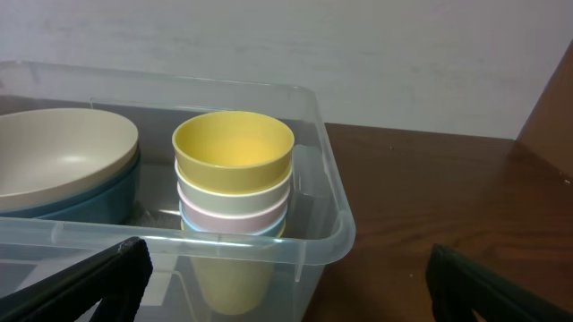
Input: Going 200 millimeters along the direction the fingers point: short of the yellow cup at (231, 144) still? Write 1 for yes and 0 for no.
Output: 0
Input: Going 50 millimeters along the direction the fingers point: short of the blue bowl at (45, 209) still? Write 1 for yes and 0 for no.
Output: 1
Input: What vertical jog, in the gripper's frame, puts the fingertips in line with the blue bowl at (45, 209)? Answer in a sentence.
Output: The TCP, moving up or down in the tool frame to center on the blue bowl at (45, 209), needs to go 59 millimeters down.
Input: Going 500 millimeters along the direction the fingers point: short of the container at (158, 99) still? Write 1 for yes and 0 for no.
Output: 0
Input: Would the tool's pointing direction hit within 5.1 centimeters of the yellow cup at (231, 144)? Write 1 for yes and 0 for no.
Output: 1
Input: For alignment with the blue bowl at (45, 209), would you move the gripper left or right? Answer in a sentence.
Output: Relative to my fingers, the blue bowl at (45, 209) is on my left.
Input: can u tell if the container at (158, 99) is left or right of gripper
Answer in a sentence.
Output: To grasp the container at (158, 99), the jaws have to slide left.
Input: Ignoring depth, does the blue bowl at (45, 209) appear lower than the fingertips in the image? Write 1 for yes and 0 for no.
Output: 0.
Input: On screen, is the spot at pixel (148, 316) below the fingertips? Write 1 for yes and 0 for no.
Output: 1.
